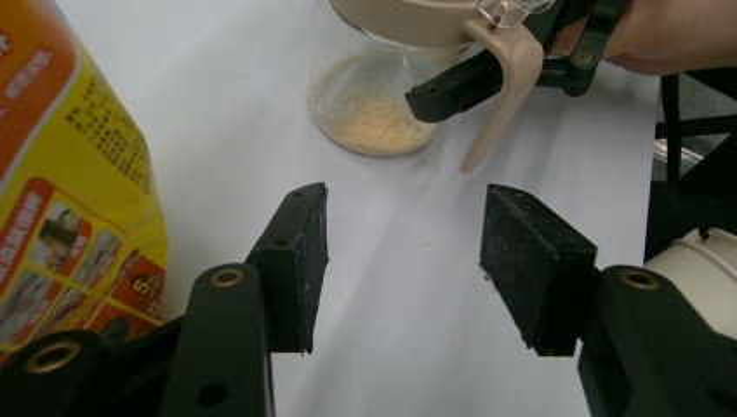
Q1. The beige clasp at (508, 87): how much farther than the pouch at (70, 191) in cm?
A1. 4.4 cm

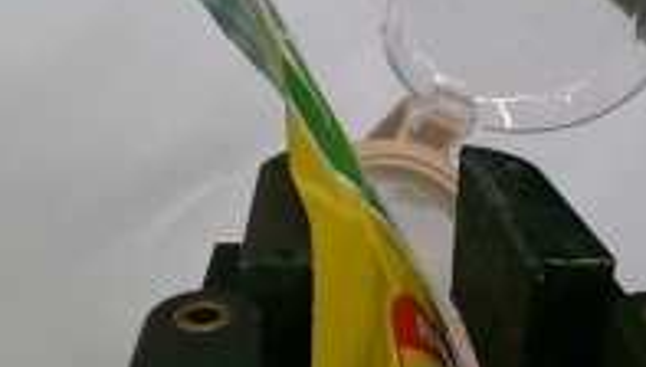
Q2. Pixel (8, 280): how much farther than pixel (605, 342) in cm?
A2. 19.6 cm

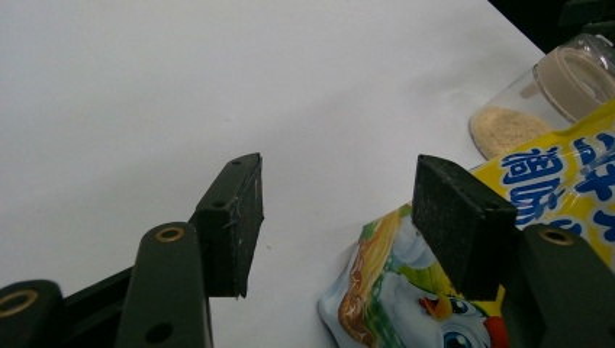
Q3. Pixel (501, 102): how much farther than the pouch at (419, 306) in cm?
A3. 17.0 cm

